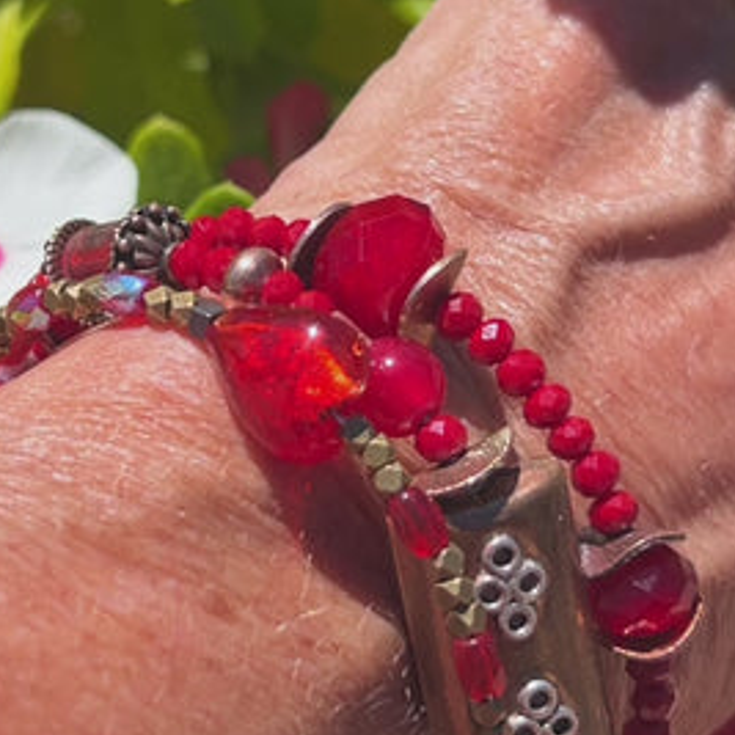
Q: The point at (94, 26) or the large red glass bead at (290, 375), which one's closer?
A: large red glass bead at (290, 375)
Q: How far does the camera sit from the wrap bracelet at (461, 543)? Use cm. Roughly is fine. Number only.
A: 27
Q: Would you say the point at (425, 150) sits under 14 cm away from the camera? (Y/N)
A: N
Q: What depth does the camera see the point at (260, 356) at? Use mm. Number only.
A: 273
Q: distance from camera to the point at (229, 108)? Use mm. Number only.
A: 370
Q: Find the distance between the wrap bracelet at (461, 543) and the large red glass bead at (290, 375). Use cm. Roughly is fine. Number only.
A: 2
